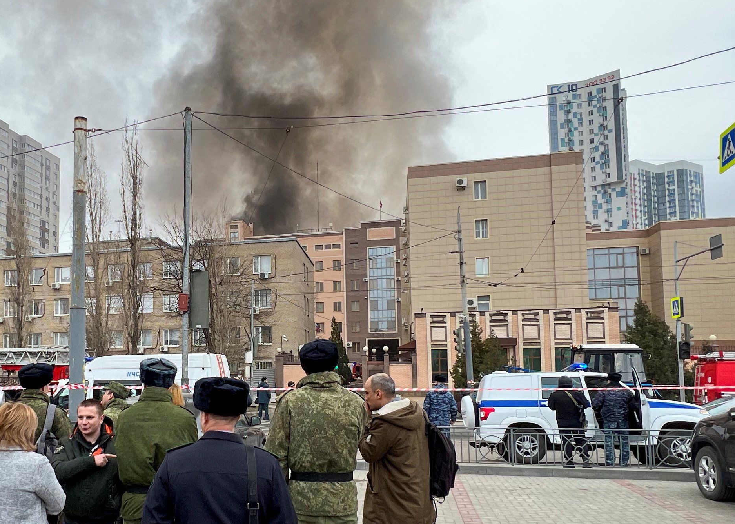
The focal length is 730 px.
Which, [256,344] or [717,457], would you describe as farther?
[256,344]

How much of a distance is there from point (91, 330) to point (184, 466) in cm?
3788

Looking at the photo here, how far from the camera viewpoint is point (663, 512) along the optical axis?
413 inches

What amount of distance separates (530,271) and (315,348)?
168ft

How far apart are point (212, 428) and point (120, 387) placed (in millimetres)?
2998

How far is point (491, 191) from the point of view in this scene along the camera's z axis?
56.2m

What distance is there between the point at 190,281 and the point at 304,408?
30.3 ft

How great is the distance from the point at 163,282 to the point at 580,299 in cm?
3008

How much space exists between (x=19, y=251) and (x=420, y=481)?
41.9m

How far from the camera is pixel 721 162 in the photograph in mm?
16436

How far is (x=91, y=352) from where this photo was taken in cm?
3745

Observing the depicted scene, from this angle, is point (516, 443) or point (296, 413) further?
point (516, 443)

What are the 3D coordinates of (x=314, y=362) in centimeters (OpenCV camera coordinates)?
(-37, 67, 488)

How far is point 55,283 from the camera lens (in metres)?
57.2

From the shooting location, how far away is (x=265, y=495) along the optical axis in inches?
130

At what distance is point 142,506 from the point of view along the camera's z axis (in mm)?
4612

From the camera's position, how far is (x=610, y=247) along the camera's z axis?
75.6 metres

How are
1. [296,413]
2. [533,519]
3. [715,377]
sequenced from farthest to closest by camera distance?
[715,377], [533,519], [296,413]

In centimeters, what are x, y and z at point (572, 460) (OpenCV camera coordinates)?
(395, 399, 1550)

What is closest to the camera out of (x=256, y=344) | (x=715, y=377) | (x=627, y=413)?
(x=627, y=413)

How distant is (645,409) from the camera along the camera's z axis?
17414 millimetres

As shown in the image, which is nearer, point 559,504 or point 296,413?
point 296,413

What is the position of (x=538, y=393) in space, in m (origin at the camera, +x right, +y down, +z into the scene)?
(3.81, 3.07, 17.85)
